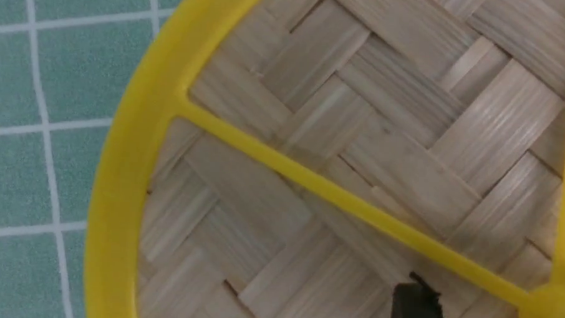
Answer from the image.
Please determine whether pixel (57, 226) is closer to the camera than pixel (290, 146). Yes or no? No
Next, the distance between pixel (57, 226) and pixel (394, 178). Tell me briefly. Around 15.6 cm, point to point.
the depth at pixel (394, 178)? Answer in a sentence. It's roughly 13.1 cm from the lens.
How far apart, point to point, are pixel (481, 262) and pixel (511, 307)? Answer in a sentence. I get 1.2 cm.
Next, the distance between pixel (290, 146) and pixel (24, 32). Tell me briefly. Looks like 14.7 cm.
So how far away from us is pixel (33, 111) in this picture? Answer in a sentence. That's 22.9 cm.
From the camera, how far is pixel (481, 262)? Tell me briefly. Roughly 12.8 cm from the viewpoint.
